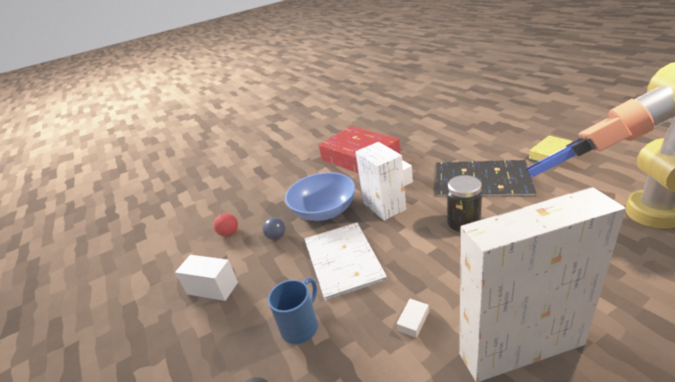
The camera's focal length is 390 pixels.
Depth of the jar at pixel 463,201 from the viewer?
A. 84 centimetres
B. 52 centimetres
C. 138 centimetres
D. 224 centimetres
A. 84 centimetres
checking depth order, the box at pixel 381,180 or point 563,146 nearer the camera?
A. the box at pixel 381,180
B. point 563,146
A. the box at pixel 381,180
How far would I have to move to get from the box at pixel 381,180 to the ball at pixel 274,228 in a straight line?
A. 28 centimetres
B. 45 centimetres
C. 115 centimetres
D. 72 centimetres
A. 28 centimetres
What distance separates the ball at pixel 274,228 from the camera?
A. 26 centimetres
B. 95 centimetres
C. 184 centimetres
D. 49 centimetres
B. 95 centimetres
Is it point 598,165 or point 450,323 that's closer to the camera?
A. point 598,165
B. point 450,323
B. point 450,323
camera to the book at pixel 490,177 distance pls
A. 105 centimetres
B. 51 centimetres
A. 105 centimetres
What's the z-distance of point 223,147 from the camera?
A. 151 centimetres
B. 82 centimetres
A. 151 centimetres
